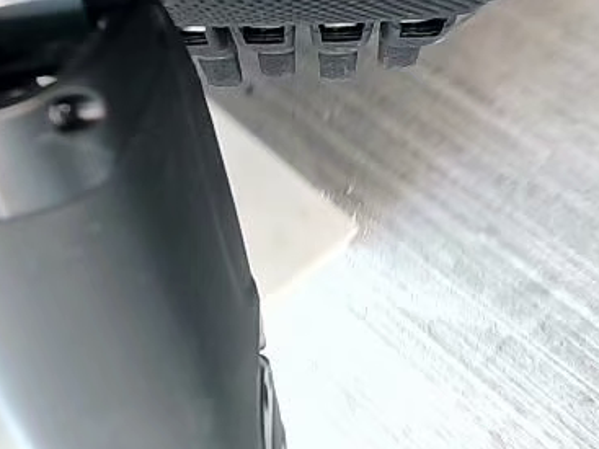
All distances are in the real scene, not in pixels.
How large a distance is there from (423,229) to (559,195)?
0.187 meters

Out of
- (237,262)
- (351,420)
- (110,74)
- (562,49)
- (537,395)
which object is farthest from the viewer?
(351,420)

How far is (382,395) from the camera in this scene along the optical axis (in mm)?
886

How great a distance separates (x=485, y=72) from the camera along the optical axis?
59.4 centimetres

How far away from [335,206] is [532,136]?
303 mm

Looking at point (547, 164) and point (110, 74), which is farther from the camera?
point (547, 164)

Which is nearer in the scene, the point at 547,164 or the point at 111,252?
the point at 111,252

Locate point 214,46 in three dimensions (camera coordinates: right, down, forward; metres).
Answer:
(-0.019, -0.041, 0.109)

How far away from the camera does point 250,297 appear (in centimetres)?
7.4

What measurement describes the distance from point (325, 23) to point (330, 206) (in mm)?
672

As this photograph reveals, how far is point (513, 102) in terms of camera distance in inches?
23.20

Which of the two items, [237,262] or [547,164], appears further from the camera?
[547,164]

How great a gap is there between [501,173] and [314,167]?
28.7cm

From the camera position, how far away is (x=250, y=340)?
0.072 m

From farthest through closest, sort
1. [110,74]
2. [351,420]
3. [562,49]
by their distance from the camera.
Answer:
[351,420], [562,49], [110,74]

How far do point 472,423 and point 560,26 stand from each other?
0.591m

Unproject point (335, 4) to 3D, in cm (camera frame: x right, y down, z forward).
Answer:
(0.6, -3.9, 8.3)

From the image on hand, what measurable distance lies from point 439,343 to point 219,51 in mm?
738

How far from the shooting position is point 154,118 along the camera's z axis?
54mm

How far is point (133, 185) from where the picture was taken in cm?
5.2

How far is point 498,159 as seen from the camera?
2.050ft

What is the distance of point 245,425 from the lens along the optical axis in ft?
0.233

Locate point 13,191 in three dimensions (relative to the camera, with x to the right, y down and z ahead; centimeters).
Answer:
(-2.7, -0.3, 4.7)
